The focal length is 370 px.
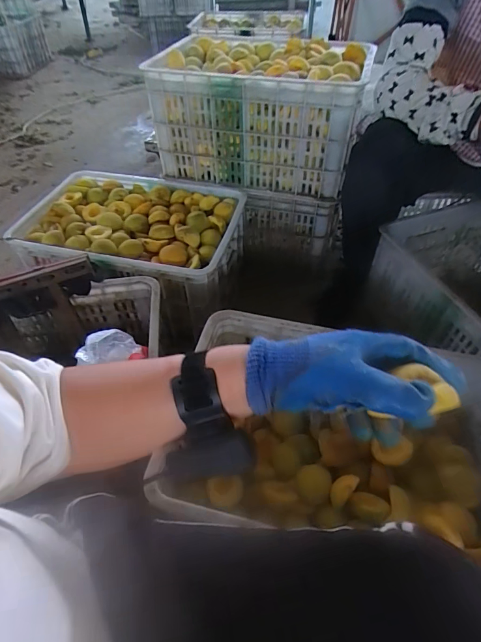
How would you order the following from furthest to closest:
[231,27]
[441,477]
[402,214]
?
1. [231,27]
2. [402,214]
3. [441,477]

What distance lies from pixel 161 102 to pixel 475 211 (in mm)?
851

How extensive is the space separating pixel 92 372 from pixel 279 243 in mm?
892

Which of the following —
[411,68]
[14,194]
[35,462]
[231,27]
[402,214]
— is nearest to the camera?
[35,462]

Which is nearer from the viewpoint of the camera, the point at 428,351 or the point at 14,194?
the point at 428,351

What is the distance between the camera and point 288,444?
68.8 cm

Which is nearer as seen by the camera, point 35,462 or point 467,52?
point 35,462

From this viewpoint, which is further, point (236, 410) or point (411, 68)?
point (411, 68)

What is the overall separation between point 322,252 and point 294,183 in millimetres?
235

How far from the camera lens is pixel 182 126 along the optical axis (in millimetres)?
939

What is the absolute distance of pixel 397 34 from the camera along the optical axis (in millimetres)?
733

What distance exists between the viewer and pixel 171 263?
0.81 m

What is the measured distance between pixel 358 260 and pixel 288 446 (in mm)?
598

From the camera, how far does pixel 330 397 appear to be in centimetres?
27.1

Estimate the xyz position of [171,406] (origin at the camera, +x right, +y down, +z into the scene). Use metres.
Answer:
(-0.057, 0.070, 0.305)

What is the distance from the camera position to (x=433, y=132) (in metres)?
0.67

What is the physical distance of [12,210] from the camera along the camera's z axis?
1.45 meters

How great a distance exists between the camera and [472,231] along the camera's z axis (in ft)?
3.37

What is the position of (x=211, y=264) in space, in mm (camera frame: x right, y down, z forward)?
(-63, -122, 804)

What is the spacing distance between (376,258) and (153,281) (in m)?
0.58

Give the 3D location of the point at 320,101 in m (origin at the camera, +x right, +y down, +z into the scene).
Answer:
(0.176, -0.485, 0.818)

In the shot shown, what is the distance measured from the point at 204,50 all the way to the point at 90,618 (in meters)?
1.18

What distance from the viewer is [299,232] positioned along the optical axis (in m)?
1.07
